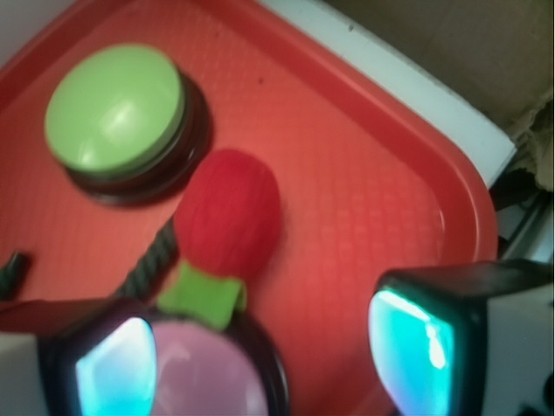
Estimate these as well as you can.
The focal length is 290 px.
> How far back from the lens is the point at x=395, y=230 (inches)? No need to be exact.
around 6 in
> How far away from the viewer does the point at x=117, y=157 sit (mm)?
around 126 mm
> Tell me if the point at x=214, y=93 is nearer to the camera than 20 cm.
yep
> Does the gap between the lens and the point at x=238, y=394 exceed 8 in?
nope
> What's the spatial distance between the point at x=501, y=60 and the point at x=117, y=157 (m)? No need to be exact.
around 0.21 m
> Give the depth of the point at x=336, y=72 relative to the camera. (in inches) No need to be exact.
around 6 in
